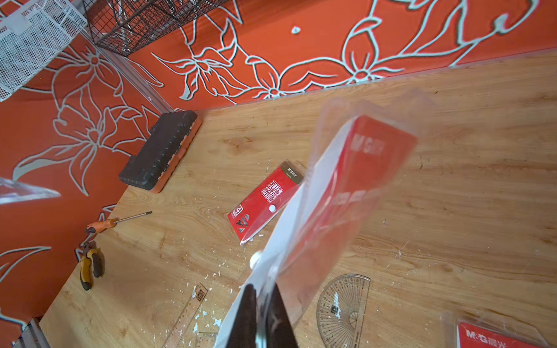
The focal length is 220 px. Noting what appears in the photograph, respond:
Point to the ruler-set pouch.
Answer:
(344, 191)

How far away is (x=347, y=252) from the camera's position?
0.325m

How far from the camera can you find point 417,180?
340mm

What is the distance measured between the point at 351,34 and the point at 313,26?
0.079 m

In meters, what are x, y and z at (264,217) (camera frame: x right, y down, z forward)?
(-0.028, 0.077, 0.410)

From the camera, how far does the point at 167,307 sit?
396 millimetres

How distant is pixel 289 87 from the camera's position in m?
0.591

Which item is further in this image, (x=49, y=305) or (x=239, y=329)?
(x=49, y=305)

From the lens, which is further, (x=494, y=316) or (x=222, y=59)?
(x=222, y=59)

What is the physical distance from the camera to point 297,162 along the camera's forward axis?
1.486 feet

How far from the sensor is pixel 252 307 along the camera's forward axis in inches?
3.11

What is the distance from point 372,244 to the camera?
12.53 inches

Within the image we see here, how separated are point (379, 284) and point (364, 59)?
0.411m

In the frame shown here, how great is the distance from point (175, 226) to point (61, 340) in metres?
0.351

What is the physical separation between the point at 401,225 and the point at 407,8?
1.135 feet

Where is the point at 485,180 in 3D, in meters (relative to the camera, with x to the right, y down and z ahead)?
(0.269, 0.008, 0.306)

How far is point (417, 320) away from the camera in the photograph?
0.259m

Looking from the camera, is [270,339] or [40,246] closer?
[270,339]
